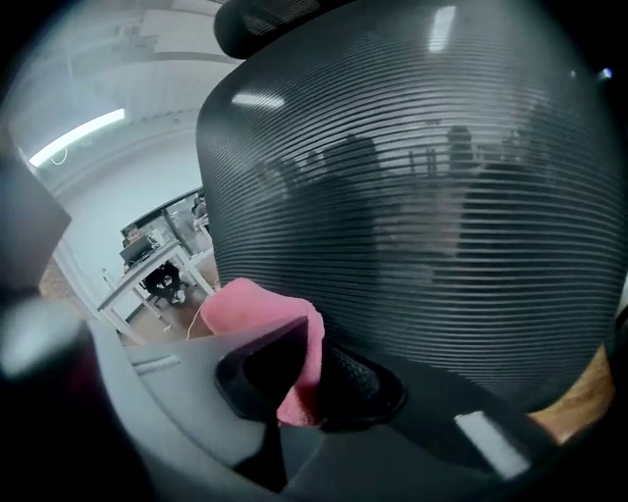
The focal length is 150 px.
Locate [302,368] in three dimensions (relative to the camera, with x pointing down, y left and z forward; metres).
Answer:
(0.075, 0.008, 0.076)

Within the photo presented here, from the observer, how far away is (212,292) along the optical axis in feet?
3.696

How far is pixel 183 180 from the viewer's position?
7.637 feet

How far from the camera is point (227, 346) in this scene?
1.77 inches

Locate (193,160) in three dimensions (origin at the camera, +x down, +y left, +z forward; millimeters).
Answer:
(-1838, 2621, 2407)

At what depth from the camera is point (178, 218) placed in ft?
7.939

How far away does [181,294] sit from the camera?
1468 mm

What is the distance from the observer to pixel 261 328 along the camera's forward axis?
0.064m

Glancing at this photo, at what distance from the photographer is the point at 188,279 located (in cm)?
189.1

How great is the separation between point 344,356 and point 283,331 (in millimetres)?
31

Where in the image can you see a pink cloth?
(257, 313)

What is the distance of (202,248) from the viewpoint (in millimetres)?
2910
